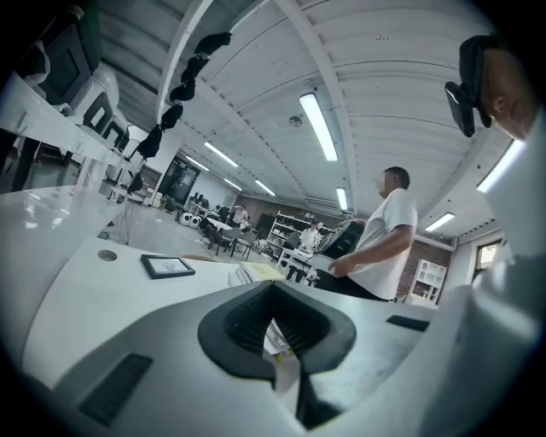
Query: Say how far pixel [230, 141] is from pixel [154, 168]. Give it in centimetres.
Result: They're about 276 cm apart.
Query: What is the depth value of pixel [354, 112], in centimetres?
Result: Pixel [354, 112] sits about 130 cm away.
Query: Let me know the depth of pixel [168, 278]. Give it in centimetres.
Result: The camera is 29 cm from pixel [168, 278].
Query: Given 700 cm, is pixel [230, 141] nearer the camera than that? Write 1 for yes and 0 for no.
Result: 1
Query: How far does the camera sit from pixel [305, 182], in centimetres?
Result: Around 409 cm.
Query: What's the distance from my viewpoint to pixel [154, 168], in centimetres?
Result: Pixel [154, 168] sits about 326 cm away.
